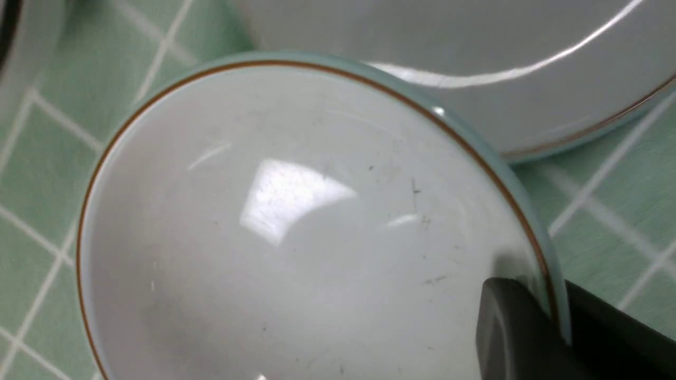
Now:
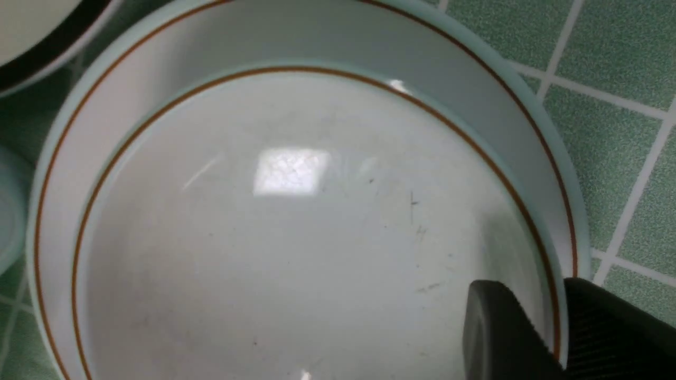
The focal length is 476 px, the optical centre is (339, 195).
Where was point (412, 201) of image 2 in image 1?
moved
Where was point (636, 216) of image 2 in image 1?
out of view
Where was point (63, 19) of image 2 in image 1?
out of view
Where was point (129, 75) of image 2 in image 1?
out of view
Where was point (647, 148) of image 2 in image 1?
out of view
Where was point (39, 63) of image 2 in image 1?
out of view
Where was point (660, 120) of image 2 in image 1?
out of view
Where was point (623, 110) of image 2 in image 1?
out of view
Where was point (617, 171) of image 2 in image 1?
out of view
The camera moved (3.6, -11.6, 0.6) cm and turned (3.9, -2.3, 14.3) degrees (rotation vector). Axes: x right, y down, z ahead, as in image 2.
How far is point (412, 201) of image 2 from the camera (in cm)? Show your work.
In image 1: it moved, so can't triangulate
Estimated depth ≈ 13.6 cm
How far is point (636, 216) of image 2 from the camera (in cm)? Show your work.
In image 1: out of view, so can't triangulate
Estimated depth ≈ 15.3 cm
